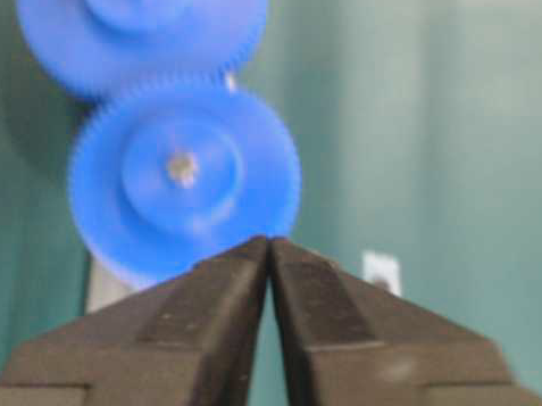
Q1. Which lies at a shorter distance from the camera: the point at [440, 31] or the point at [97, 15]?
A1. point at [97, 15]

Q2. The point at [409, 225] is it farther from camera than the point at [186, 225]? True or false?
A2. true

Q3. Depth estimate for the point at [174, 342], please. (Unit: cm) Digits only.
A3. 9.7

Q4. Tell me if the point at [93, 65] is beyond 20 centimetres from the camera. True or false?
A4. true

